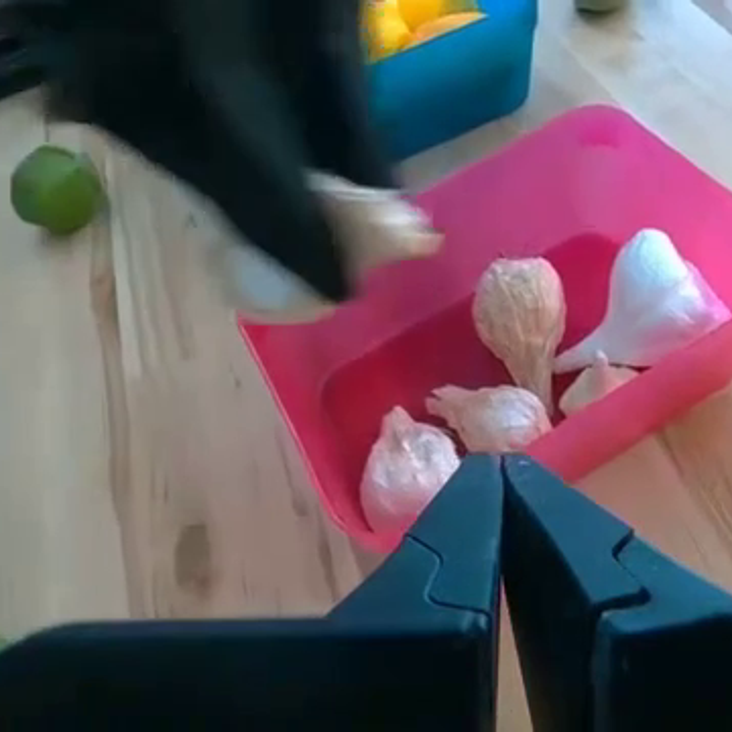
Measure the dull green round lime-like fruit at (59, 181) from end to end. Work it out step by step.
Real size ≈ 4.8 cm
Edge pixels: (41, 226), (72, 153)
Size in pixels = √((72 - 41)² + (226 - 153)²) = 79 px
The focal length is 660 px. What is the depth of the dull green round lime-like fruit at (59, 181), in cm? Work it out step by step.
Distance = focal length × real size / size in pixels = 660 × 4.8 / 79 = 40.1 cm
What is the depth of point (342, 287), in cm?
15.2
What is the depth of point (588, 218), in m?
0.33
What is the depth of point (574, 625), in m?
0.07
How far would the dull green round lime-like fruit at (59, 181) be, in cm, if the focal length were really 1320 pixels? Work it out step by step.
Distance = focal length × real size / size in pixels = 1320 × 4.8 / 79 = 80.2 cm
